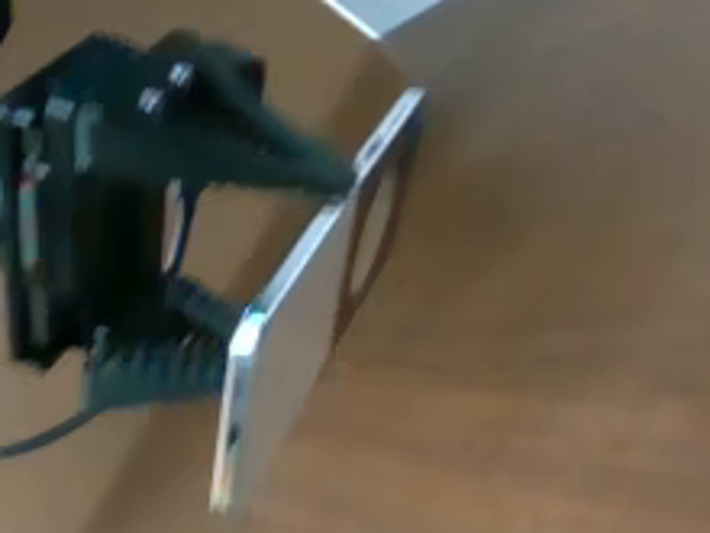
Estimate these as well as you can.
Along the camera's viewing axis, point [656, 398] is 17.3 in out.
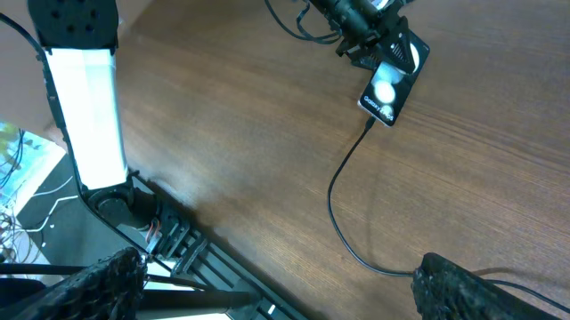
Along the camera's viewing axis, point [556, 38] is 16.8 in out.
